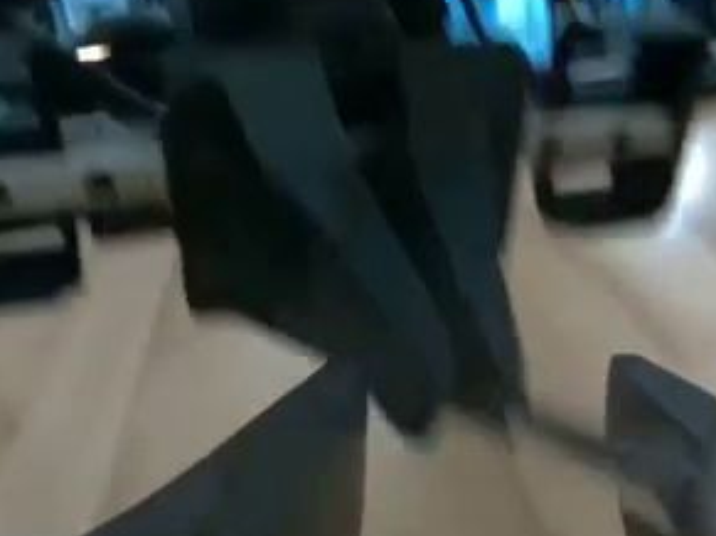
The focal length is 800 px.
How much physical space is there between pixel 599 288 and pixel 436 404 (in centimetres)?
26.3

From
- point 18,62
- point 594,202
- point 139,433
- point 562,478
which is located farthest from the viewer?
point 139,433

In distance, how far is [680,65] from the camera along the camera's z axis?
0.611 ft

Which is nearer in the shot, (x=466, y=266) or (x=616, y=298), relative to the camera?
(x=466, y=266)

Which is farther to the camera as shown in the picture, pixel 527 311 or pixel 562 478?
pixel 527 311

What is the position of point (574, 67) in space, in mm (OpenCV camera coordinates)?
(54, -50, 194)

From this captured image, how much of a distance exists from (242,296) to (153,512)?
0.099 m

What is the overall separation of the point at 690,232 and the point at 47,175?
0.327 meters

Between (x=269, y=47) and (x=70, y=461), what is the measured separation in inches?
8.27

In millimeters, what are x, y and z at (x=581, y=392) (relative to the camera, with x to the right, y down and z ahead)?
(83, 46, 291)

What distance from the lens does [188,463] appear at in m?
0.295

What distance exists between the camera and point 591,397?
11.29 inches

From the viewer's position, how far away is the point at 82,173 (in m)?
0.166

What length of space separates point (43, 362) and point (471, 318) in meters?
0.314

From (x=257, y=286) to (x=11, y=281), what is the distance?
64mm

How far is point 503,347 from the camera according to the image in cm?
11.8

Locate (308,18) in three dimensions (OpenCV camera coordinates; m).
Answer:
(-0.010, -0.053, 0.170)

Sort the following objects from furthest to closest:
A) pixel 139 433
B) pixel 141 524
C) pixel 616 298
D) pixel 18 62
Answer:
1. pixel 616 298
2. pixel 139 433
3. pixel 18 62
4. pixel 141 524

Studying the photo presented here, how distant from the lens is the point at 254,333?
0.377 meters

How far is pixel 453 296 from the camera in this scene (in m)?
0.124

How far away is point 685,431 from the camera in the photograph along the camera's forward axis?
3.15 inches

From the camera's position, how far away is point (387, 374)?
12.1cm

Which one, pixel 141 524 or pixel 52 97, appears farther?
pixel 52 97
